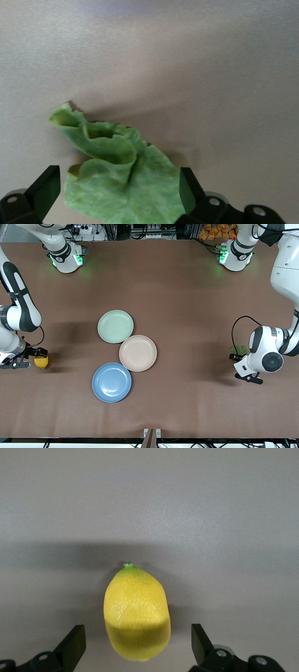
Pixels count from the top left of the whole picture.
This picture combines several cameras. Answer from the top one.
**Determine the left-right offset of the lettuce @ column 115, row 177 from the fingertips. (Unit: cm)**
left: 0.2

